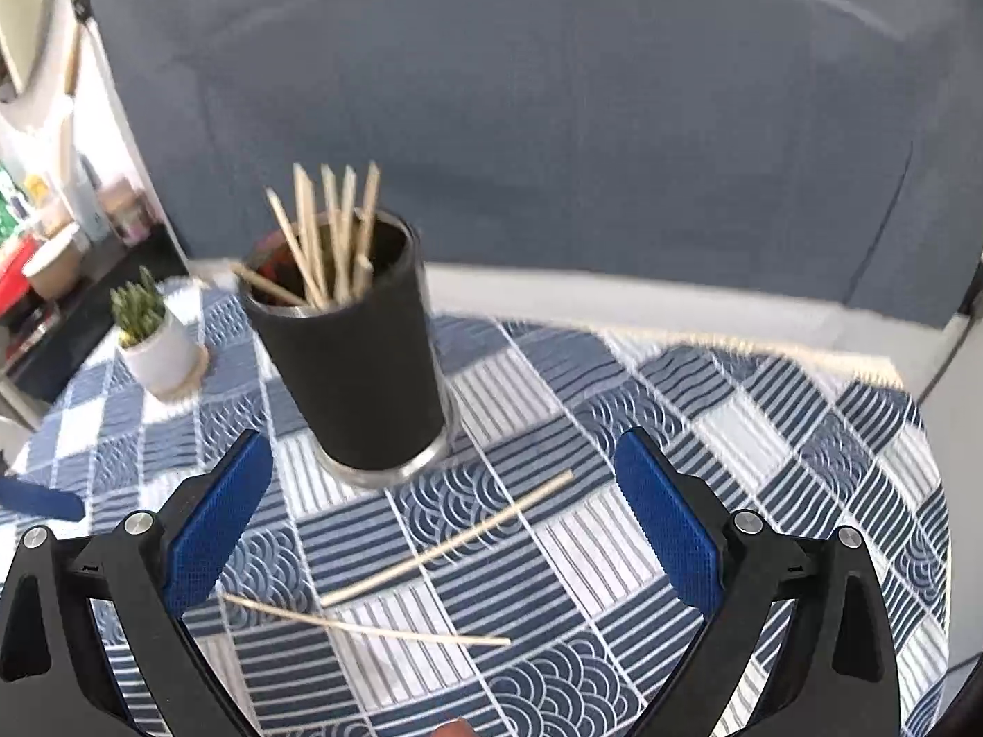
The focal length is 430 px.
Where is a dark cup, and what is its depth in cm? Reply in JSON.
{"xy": [360, 370], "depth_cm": 22.0}
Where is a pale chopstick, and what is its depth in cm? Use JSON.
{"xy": [560, 480], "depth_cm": 27.1}
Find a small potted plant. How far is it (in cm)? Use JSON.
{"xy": [159, 354], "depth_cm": 34.1}
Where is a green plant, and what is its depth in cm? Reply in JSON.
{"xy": [136, 304], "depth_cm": 32.7}
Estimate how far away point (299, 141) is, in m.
0.40
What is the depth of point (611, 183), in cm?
34.1
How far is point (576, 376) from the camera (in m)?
0.34
